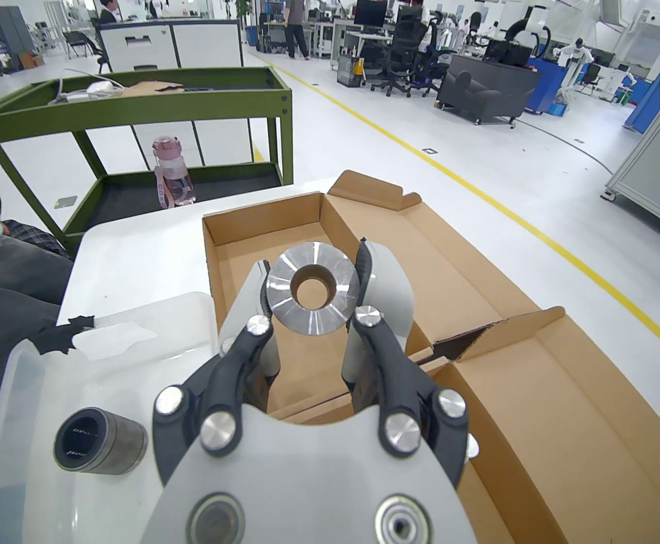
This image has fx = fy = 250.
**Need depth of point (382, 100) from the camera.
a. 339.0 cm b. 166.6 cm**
a

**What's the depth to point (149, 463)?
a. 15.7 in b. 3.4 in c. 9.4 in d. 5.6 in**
c

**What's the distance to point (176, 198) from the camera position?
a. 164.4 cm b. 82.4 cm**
b

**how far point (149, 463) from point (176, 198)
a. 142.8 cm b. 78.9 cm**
b

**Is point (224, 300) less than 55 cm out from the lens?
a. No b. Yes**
b

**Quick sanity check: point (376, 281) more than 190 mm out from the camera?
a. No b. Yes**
a

